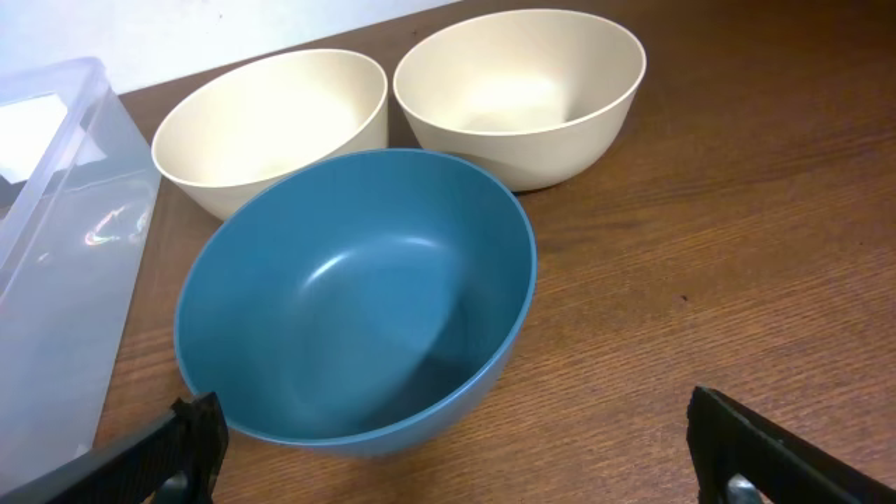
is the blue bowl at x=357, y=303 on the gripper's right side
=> No.
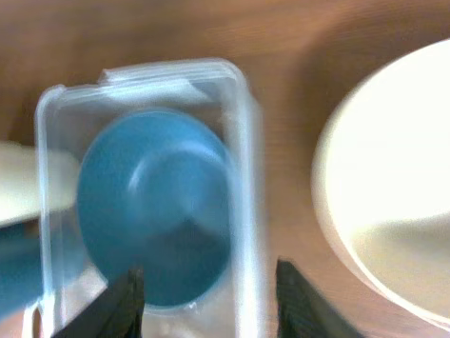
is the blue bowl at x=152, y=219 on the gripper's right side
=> No.
